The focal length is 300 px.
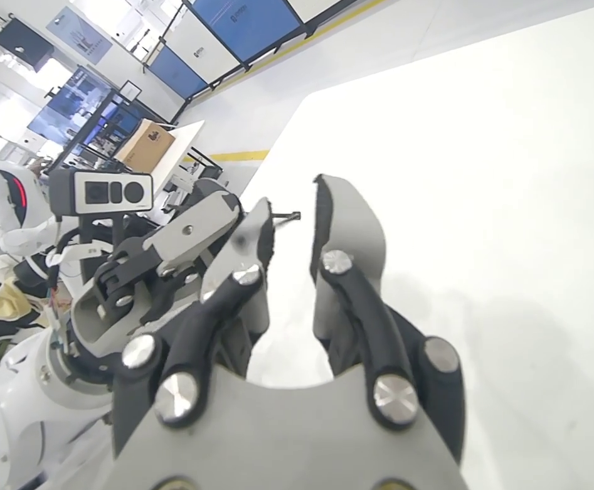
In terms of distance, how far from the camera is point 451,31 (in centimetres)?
130.8

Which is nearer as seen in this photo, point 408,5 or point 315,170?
point 315,170

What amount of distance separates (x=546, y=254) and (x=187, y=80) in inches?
205.40

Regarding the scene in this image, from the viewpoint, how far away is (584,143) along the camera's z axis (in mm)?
235

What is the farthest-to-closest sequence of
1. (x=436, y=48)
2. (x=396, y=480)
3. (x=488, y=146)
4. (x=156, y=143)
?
(x=156, y=143), (x=436, y=48), (x=488, y=146), (x=396, y=480)

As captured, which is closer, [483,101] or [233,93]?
[483,101]

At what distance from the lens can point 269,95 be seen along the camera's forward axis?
97.57 inches

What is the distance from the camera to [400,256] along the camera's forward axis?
312mm

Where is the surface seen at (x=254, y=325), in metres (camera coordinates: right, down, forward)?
(-0.012, 0.023, 0.090)

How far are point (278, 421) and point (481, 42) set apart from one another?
508mm

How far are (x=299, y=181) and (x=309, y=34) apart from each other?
9.230 ft

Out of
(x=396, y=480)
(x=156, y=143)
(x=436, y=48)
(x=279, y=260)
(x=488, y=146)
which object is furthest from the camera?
(x=156, y=143)

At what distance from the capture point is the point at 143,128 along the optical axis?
5.160 ft

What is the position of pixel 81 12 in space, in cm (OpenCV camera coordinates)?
(-314.0, -338.9, 361.1)

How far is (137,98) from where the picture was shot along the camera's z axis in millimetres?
4276

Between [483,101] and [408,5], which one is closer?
[483,101]

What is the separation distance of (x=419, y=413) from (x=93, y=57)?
5.746 m

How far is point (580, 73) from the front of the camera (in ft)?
0.845

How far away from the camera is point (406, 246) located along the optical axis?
0.311 m

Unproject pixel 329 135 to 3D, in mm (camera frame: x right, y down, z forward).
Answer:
(64, -208, 504)

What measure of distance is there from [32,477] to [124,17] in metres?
6.041

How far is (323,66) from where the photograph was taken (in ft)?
6.713

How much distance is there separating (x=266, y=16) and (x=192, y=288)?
3380 mm
